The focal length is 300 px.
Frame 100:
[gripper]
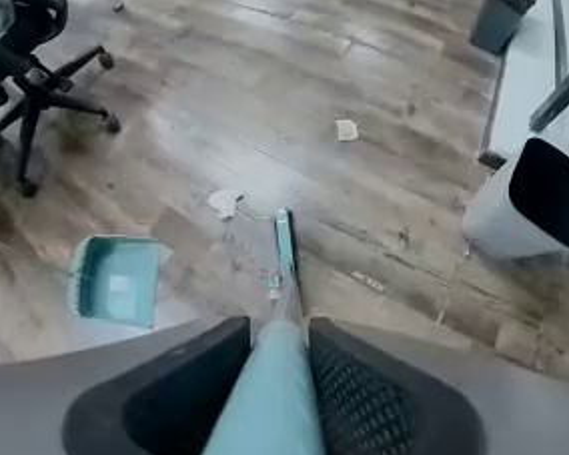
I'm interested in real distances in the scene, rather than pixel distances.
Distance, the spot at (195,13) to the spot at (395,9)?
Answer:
About 92.8 cm.
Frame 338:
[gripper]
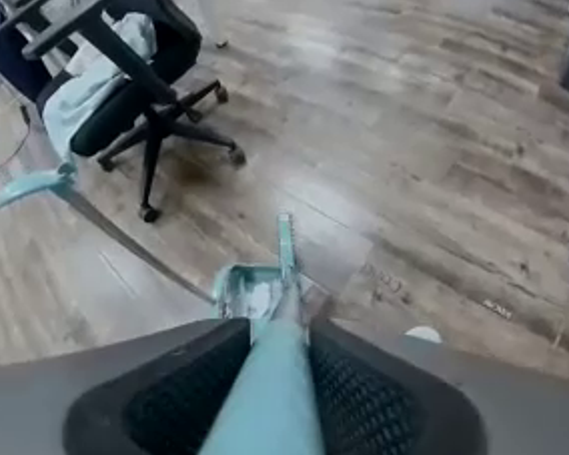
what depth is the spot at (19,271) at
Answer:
About 125.3 cm.
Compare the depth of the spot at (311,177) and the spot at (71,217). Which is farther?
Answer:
The spot at (71,217).
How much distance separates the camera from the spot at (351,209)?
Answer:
About 98.4 cm.
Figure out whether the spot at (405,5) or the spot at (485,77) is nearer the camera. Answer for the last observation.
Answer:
The spot at (485,77).
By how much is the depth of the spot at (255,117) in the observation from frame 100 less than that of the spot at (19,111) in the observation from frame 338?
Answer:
108.7 cm.
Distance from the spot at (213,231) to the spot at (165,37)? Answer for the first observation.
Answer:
About 95.0 cm.
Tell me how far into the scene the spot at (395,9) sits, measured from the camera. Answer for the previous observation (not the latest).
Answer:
About 105.4 cm.
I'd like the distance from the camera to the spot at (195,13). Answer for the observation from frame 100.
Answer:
About 115.1 cm.
